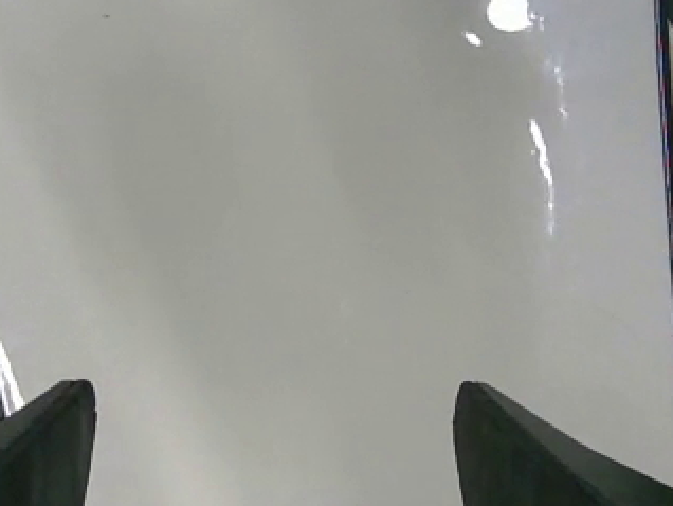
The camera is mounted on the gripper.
Between point (x=496, y=70) and point (x=498, y=460), the object deeper in the scene is point (x=496, y=70).
The estimated depth of point (x=441, y=299) from the camera is 26.9 centimeters.
The picture puts point (x=420, y=259) at a depth of 26.7 centimeters.
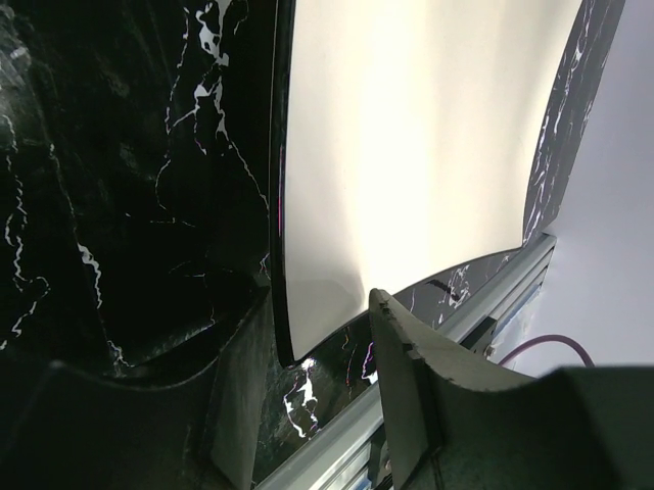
Between point (x=364, y=149) and point (x=283, y=17), the object deeper in the scene is point (x=364, y=149).
The estimated depth of point (x=403, y=464) from the camera is 9.2 centimeters.
The picture puts point (x=337, y=308) at a depth of 13.9 centimeters.
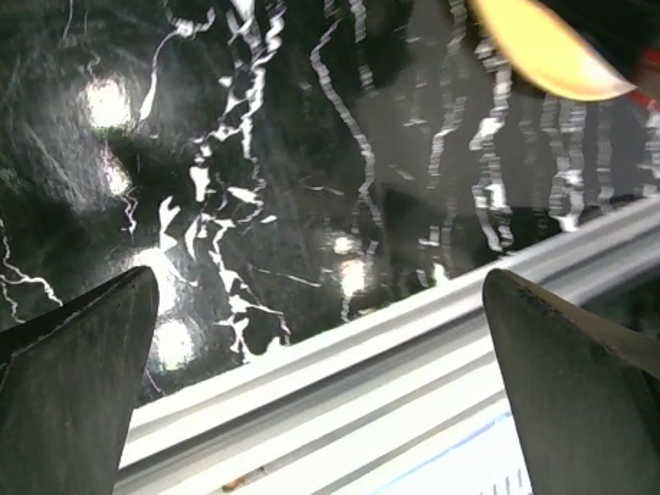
Between point (x=358, y=210) and point (x=608, y=346), the object deeper in the scene is point (x=358, y=210).
The estimated depth of point (x=643, y=384) from the camera is 7.8 centimeters.
The picture puts point (x=219, y=268) at a depth of 24.3 centimeters.
